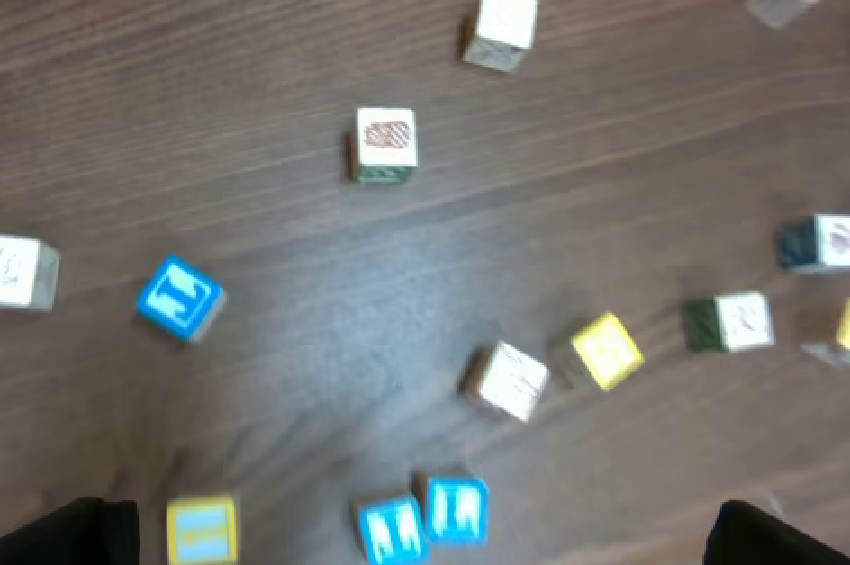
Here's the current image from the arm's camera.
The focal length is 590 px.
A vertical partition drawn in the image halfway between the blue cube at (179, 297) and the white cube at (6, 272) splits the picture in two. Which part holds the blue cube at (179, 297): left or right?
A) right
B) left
A)

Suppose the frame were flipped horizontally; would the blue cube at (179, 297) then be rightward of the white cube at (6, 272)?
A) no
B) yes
A)

